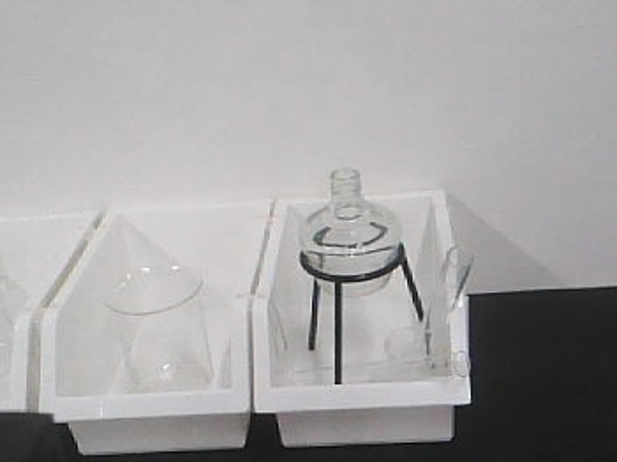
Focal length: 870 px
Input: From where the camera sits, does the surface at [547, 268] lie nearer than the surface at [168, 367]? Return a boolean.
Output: false
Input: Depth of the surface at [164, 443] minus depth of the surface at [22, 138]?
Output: approximately -12.4 cm
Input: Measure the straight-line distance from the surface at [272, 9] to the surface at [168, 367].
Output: approximately 30.5 cm
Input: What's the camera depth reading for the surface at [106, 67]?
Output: approximately 75.6 cm
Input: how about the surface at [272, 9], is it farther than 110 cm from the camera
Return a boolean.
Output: false
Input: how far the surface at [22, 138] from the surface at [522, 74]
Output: approximately 44.4 cm
